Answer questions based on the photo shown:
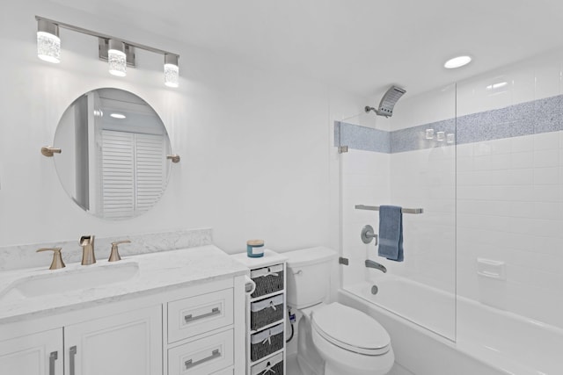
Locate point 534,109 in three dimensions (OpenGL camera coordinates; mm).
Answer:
(1791, 554, -1758)

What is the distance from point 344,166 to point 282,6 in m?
1.38

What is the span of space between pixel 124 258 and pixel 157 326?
1.68 ft

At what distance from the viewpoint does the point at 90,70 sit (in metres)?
1.32

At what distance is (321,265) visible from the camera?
183 cm

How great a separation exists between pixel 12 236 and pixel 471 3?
2.48 m

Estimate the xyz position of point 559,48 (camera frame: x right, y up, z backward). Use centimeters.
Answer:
(182, 91, -163)

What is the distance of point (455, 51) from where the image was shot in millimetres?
1667

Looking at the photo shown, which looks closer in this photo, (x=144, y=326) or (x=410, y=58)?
(x=144, y=326)

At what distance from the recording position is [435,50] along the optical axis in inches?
65.6

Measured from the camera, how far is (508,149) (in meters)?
1.88

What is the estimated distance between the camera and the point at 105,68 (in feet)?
4.44

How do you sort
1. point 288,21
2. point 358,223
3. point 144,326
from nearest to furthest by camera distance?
1. point 144,326
2. point 288,21
3. point 358,223

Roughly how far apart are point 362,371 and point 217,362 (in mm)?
768

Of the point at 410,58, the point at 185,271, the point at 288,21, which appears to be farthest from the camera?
the point at 410,58

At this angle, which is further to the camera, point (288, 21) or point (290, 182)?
point (290, 182)

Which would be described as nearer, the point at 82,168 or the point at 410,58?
the point at 82,168

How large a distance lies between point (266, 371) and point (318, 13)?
2099mm

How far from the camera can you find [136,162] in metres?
1.44

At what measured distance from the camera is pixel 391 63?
6.10ft

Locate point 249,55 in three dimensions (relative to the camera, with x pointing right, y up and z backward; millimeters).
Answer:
(-225, 925, -1740)

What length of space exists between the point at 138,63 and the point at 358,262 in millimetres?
2214

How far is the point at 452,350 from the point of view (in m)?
1.49
